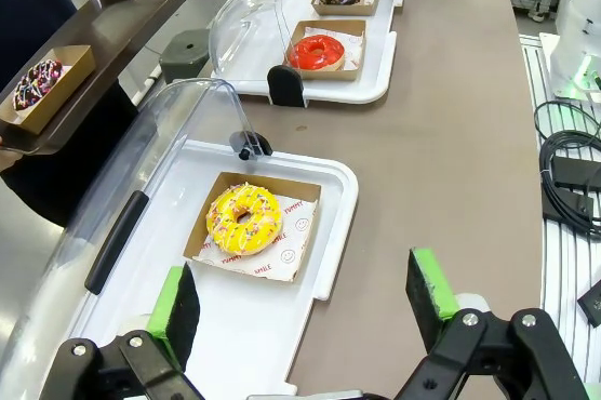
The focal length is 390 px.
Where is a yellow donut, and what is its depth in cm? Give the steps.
Location: (250, 237)
Edges: (218, 245), (270, 193)
Size in pixels = √((270 − 218)² + (245 − 193)²) = 74 px
Actual size ≈ 9.0 cm
Depth = focal length × actual size ÷ size in pixels = 390 × 9.0 ÷ 74 = 47.4 cm
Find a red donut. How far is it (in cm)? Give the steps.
Location: (319, 51)
Edges: (293, 52), (344, 52)
Size in pixels = 344 − 293 = 51 px
Actual size ≈ 8.6 cm
Depth = focal length × actual size ÷ size in pixels = 390 × 8.6 ÷ 51 = 65.8 cm
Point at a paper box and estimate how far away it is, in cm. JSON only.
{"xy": [278, 262], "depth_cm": 45.1}
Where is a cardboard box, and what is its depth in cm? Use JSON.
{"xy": [77, 56], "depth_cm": 46.5}
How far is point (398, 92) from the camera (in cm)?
60.3
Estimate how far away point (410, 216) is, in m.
0.467
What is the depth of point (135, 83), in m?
2.171
